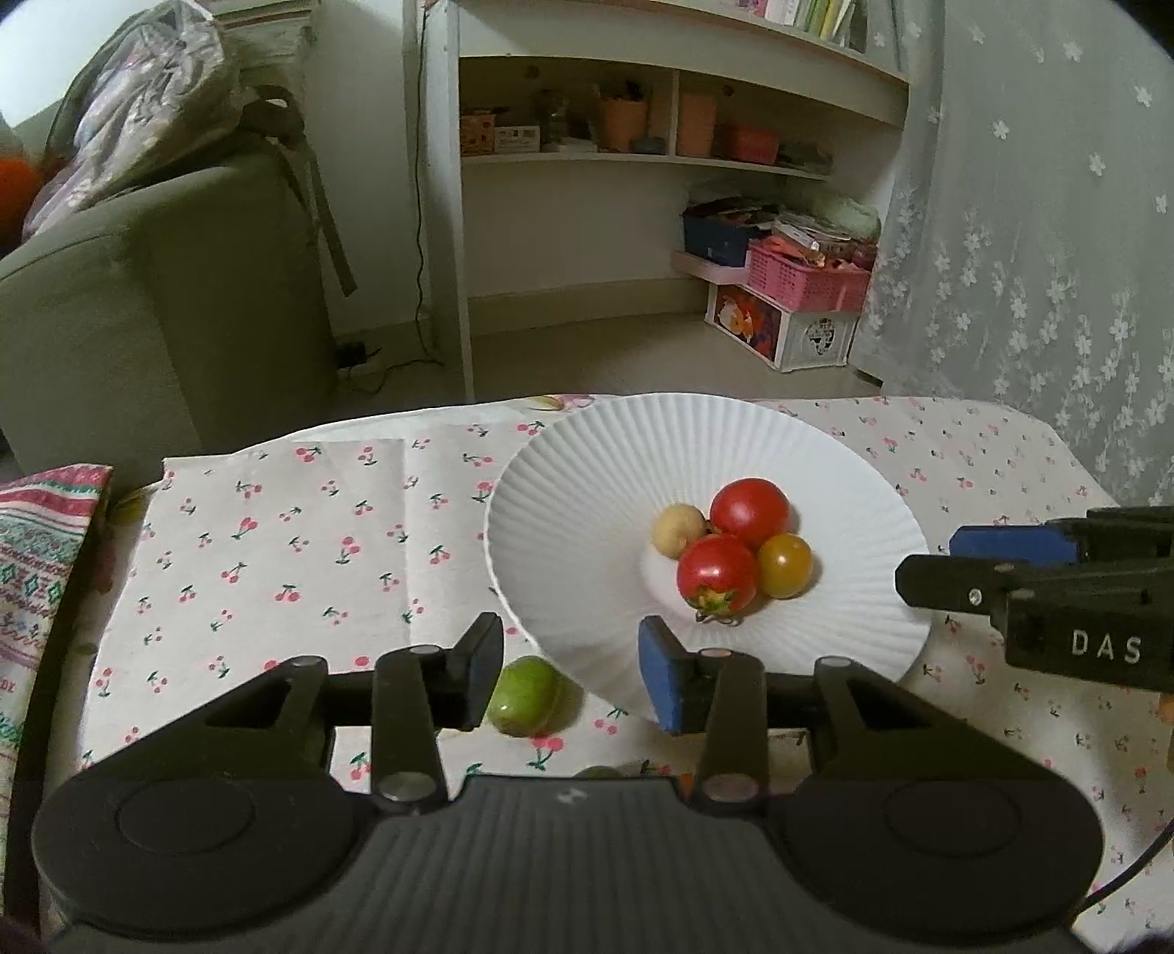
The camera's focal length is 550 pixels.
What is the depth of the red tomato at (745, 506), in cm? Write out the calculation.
Actual size ≈ 3.7 cm
Edges: (719, 491), (785, 529)
Size in the image = √((785 - 719)² + (529 - 491)²) = 76 px
Distance = focal length × actual size / size in the image = 550 × 3.7 / 76 = 26.8 cm
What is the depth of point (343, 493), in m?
0.310
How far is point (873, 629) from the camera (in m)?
0.203
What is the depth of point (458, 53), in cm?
54.9
